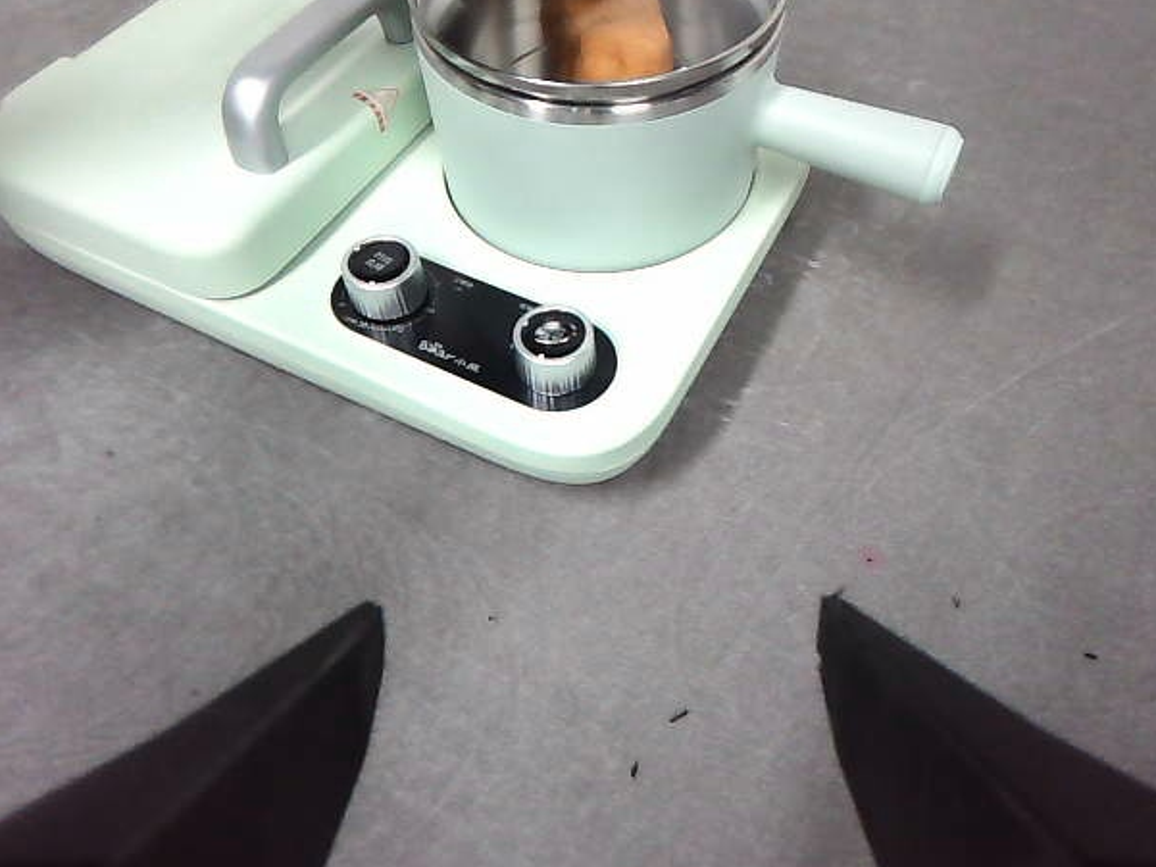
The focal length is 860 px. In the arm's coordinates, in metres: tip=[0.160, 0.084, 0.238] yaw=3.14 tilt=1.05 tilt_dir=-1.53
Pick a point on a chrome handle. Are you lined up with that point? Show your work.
Chrome handle: pixel (262, 77)
Where the gripper would land if it went straight down: below the picture
Error right in the picture ≈ -0.146 m
Error up in the picture ≈ 0.284 m
Picture right, in the arm's axes = (cos(yaw), sin(yaw)) = (cos(3.14), sin(3.14)) = (-1.000, 0.002)
Picture up, in the arm's axes = (-sin(yaw), cos(yaw)) = (-0.002, -1.000)
Move = error right × picture right + error up × picture up = -0.146 × (-1.000, 0.002) + 0.284 × (-0.002, -1.000) = (0.145, -0.284) m
Goal = tip + move = (0.160, 0.084) + (0.145, -0.284) = (0.305, -0.200) m
Distance to move = √(0.145² + (-0.284)²) = 0.319 m
Lined up (within 0.02 m)? 0.319 ≥ 0.02, so no
